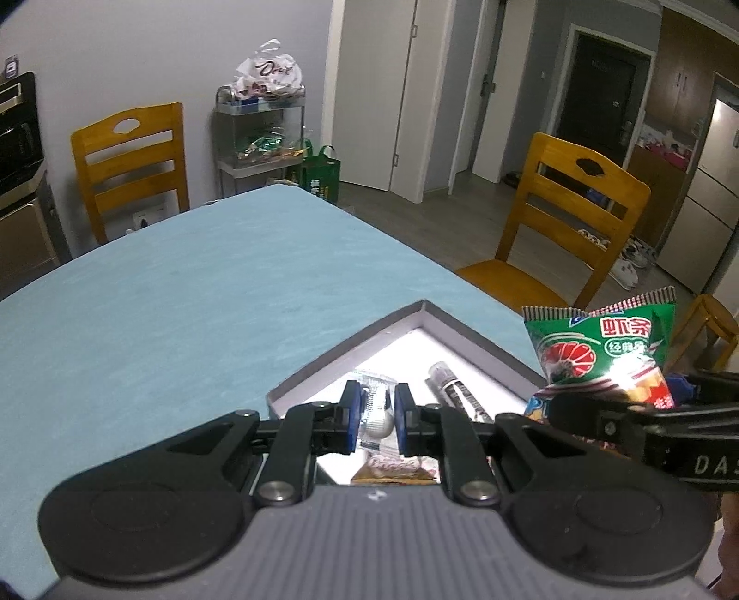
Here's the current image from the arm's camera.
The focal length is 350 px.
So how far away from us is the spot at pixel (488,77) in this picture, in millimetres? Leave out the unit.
2550

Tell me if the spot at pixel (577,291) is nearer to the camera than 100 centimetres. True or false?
False.

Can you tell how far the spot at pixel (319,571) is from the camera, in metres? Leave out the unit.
0.037

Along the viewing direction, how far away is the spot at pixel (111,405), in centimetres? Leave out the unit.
23.9

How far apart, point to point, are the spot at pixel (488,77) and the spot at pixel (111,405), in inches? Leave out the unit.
137.2

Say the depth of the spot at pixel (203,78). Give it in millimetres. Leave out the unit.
987

